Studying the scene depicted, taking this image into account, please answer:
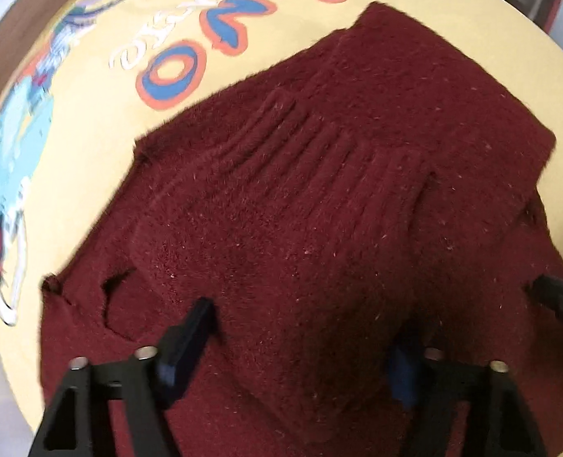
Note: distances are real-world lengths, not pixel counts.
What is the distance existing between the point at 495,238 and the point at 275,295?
0.11 meters

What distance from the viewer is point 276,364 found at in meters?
0.10

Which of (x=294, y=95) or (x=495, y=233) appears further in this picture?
(x=294, y=95)

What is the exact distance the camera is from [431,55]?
10.9cm

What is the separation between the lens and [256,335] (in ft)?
0.34

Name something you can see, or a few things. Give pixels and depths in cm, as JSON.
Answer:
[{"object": "dark red knit sweater", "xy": [327, 204], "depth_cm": 11.0}]

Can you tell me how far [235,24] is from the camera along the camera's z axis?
16.9 centimetres

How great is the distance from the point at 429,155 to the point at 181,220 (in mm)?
126

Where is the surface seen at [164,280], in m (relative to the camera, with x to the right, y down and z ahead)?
(-0.060, 0.026, 0.118)

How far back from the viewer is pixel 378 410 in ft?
0.29

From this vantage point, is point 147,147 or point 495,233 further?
point 147,147

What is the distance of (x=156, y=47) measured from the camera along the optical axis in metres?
0.20

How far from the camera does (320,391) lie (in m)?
0.09

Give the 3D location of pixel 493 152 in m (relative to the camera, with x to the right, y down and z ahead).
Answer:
(0.112, -0.041, 0.095)

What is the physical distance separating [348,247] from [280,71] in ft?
0.35

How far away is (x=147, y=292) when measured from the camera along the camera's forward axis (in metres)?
0.13

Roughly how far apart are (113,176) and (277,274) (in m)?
0.15

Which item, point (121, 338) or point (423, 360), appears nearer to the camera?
point (423, 360)
